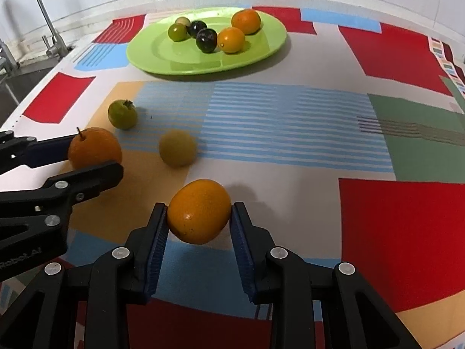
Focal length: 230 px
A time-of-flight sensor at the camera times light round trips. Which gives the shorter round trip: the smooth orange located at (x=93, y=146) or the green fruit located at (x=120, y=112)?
the smooth orange

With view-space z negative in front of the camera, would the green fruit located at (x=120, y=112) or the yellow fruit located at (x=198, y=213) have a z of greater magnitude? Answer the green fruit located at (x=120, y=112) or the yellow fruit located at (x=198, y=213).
the green fruit

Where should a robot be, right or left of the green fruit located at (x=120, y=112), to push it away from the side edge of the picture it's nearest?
left

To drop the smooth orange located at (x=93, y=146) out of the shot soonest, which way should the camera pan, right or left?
right

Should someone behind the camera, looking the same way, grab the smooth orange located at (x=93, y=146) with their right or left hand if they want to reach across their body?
right

